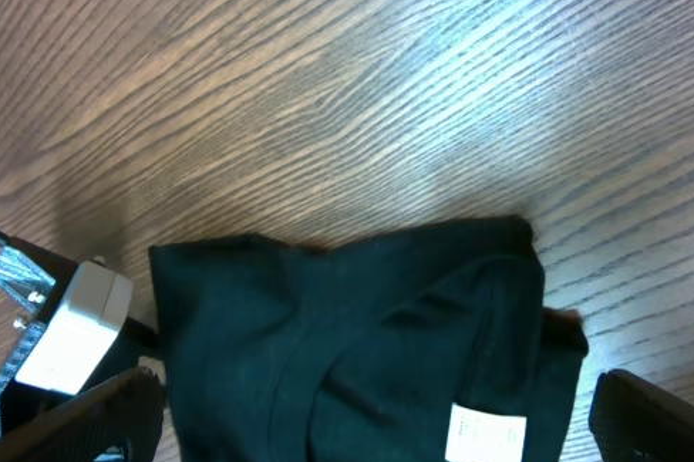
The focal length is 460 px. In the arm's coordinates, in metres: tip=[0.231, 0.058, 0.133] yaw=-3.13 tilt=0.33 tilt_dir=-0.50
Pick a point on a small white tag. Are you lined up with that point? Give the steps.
Small white tag: pixel (487, 434)
Spot straight below the gripper: (462, 223)
Error right in the picture ≈ 0.020 m
Error up in the picture ≈ -0.090 m
Picture right, in the arm's axes = (cos(yaw), sin(yaw)) = (cos(-3.13), sin(-3.13)) = (-1.000, -0.012)
Picture up, in the arm's axes = (-sin(yaw), cos(yaw)) = (0.012, -1.000)
Move = error right × picture right + error up × picture up = 0.020 × (-1.000, -0.012) + (-0.090) × (0.012, -1.000) = (-0.021, 0.090) m
Target = tip + move = (0.231, 0.058) + (-0.021, 0.090) = (0.210, 0.148) m
Length of the move = √((-0.021)² + 0.090²) = 0.092 m
Lined up (within 0.02 m)? 0.092 ≥ 0.02, so no
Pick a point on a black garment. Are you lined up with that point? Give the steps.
Black garment: pixel (329, 346)
Spot straight below the gripper: (462, 223)
Error right in the picture ≈ -0.067 m
Error up in the picture ≈ -0.072 m
Picture right, in the arm's axes = (cos(yaw), sin(yaw)) = (cos(-3.13), sin(-3.13)) = (-1.000, -0.012)
Picture up, in the arm's axes = (-sin(yaw), cos(yaw)) = (0.012, -1.000)
Move = error right × picture right + error up × picture up = -0.067 × (-1.000, -0.012) + (-0.072) × (0.012, -1.000) = (0.066, 0.073) m
Target = tip + move = (0.231, 0.058) + (0.066, 0.073) = (0.297, 0.131) m
Length of the move = √(0.066² + 0.073²) = 0.098 m
Lined up (within 0.02 m)? 0.098 ≥ 0.02, so no
